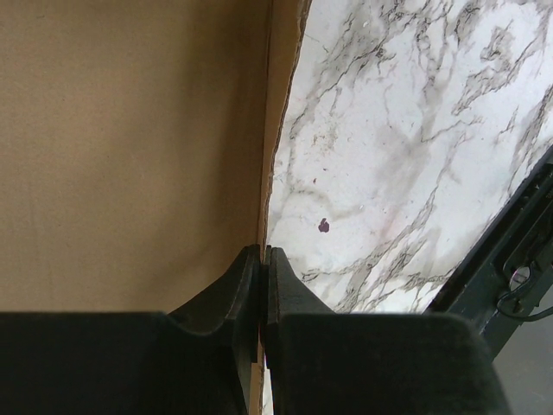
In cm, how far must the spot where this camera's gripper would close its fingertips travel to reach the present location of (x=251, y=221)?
3.6

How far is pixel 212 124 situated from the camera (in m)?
0.16

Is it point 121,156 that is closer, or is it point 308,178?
point 121,156

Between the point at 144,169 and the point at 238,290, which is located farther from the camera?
the point at 144,169

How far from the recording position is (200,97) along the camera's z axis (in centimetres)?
15.2

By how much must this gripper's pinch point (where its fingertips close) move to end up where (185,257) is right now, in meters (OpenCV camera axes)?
(-0.041, 0.004, 0.022)

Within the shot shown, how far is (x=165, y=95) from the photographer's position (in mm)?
145

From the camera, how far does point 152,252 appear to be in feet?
0.53

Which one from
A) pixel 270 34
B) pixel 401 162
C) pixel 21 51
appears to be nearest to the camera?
pixel 21 51

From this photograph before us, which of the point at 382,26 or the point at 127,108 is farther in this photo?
the point at 382,26

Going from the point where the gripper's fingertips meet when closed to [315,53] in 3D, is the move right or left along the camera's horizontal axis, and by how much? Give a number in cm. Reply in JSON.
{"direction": "right", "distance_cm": 2.6}

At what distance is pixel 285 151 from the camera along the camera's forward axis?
18.3 cm

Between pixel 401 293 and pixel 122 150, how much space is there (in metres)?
0.22

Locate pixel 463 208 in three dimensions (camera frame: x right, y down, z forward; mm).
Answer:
(146, -2, 267)

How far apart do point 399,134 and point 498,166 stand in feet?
0.38

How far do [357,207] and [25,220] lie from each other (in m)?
0.17

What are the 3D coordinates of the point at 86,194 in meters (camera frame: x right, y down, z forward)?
(-0.082, -0.007, 0.144)

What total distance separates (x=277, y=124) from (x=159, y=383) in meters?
0.14

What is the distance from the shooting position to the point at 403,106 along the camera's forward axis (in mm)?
210

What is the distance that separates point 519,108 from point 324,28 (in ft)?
0.62

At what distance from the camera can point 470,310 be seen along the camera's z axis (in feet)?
1.03

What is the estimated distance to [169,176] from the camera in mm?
156

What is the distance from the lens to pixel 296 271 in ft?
0.69

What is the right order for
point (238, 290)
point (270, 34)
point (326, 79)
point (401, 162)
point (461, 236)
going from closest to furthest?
point (238, 290), point (270, 34), point (326, 79), point (401, 162), point (461, 236)

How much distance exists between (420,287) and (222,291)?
0.732 ft

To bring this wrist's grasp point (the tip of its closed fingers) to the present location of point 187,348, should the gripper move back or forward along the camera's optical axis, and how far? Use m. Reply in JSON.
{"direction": "back", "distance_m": 0.109}

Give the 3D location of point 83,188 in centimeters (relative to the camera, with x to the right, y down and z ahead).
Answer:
(-8.3, -1.0, 14.3)
